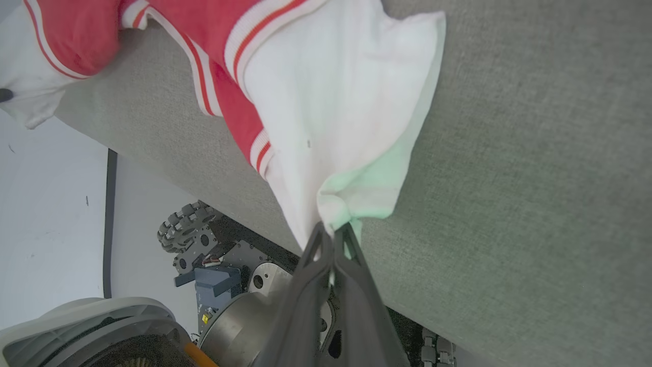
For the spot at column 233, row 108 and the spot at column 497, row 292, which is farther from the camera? The spot at column 233, row 108.
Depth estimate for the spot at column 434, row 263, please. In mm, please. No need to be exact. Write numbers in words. One hundred forty millimetres.
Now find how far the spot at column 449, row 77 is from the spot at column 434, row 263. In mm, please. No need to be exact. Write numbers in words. Ninety-seven millimetres.
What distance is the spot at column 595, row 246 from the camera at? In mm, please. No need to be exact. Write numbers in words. One hundred six millimetres.
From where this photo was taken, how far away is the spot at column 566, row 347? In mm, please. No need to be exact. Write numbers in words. One hundred twenty-one millimetres.
